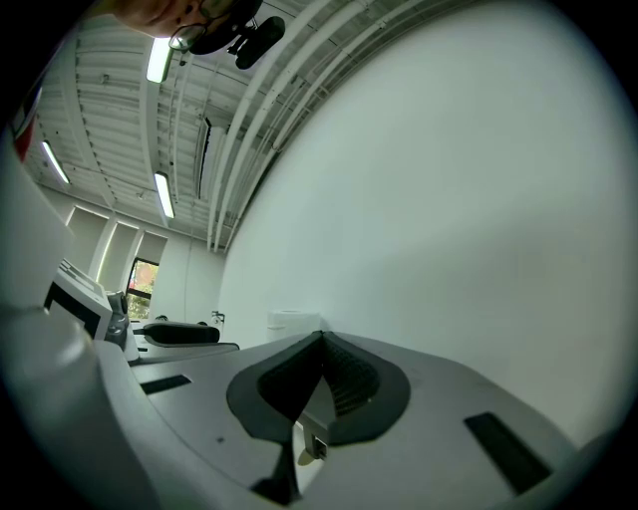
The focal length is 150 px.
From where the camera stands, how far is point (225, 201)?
1.961 m

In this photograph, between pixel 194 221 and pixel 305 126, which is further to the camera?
pixel 194 221

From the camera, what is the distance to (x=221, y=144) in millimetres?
1271

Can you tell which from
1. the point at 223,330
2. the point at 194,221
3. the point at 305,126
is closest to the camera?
the point at 305,126

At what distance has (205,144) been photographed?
1237 millimetres

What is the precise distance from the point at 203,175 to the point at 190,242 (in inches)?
104.62

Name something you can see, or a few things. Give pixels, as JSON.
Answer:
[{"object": "roll", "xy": [291, 321]}]

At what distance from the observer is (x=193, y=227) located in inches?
128.46

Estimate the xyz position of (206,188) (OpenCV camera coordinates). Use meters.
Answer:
(-1.746, -1.015, 1.869)

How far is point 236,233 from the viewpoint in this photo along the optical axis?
2637 millimetres

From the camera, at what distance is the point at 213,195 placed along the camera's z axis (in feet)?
6.044

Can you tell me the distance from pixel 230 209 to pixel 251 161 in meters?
1.075

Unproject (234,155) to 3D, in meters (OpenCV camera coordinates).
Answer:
(-0.989, -1.137, 1.403)

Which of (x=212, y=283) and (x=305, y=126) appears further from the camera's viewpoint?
(x=212, y=283)

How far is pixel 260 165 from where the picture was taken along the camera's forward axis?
5.164ft

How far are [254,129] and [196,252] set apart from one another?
3.695 meters

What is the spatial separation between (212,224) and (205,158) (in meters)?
1.417

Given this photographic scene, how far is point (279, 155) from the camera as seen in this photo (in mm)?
1473
